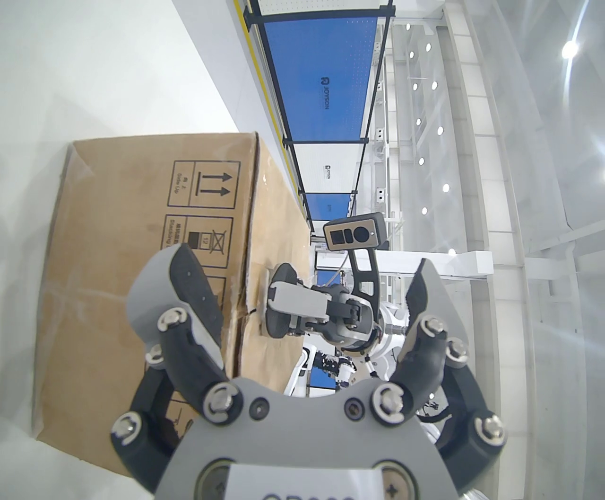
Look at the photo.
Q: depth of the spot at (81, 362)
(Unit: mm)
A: I'd estimate 143 mm.
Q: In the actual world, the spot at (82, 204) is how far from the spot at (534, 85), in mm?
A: Estimated: 5763 mm.
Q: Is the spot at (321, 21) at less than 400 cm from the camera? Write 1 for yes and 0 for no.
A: 1
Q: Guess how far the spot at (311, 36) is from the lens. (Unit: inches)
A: Estimated at 71.2 in.
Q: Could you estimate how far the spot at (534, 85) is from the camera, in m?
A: About 3.341 m.
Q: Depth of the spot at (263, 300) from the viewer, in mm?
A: The spot at (263, 300) sits about 177 mm away.
